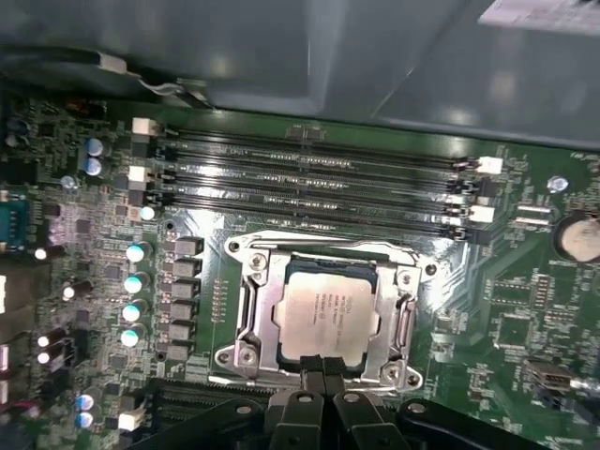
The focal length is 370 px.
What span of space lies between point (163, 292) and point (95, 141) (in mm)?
78

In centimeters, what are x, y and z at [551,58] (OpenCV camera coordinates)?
(5.7, -3.9, 8.3)

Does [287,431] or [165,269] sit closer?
[287,431]

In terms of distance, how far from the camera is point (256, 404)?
0.361ft

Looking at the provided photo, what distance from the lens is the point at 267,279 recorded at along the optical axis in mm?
175

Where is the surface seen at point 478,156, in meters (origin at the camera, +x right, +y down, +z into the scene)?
(0.083, -0.034, 0.172)

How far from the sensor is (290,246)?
17.7cm

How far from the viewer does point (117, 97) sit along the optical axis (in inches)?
6.84

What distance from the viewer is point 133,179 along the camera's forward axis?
16.1cm

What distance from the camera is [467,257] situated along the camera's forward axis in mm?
178

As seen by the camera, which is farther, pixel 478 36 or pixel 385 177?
pixel 385 177

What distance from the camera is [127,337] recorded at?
0.584 ft

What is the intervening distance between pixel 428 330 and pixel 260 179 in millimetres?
111

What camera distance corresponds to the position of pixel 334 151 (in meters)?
0.173

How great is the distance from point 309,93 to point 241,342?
0.118 meters

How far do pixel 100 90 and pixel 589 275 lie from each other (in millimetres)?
245

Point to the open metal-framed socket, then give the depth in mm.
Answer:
[248, 310], 179 mm

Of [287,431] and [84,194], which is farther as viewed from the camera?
[84,194]

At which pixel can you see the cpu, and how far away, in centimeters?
(328,314), 17.4 centimeters
